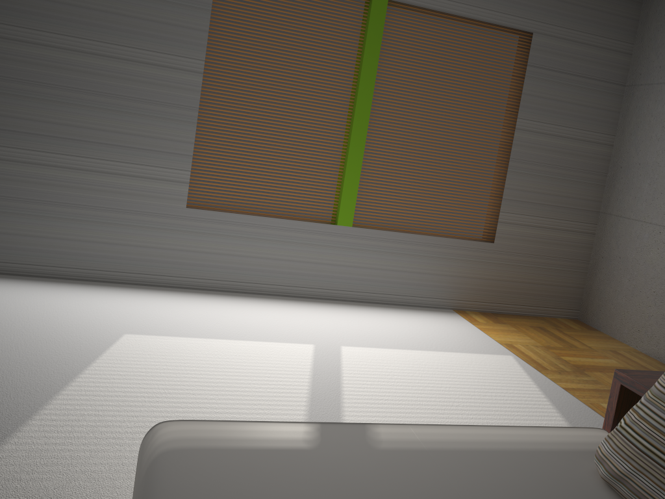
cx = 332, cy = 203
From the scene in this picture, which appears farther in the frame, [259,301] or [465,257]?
[465,257]

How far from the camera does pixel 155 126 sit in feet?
14.6

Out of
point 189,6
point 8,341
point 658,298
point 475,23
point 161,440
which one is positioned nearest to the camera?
point 161,440

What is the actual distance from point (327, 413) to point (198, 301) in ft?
5.98

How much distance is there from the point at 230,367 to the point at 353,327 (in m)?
1.31

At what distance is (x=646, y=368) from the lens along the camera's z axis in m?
4.49

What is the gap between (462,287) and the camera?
17.5 ft

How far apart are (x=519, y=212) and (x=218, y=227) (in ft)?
9.08

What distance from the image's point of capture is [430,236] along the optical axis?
517cm

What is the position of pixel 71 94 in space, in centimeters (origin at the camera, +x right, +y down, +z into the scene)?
(-194, -81, 427)

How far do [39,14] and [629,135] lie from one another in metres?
5.07

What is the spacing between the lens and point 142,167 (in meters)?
4.47

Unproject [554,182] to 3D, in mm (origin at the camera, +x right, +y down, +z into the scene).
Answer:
(2097, -195, 5414)

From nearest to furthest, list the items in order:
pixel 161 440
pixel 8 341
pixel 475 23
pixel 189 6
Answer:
pixel 161 440, pixel 8 341, pixel 189 6, pixel 475 23

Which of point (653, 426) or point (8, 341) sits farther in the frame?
point (8, 341)

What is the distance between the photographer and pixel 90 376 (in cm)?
293

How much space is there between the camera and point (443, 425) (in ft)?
6.06

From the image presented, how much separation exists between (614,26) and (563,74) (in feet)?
2.23

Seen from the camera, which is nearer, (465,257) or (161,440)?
(161,440)

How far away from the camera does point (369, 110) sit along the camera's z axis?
4.86 m

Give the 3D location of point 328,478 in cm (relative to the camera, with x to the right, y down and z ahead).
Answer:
(-1, 70, 146)

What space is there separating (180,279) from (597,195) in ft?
13.0

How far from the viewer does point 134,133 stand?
4.42m
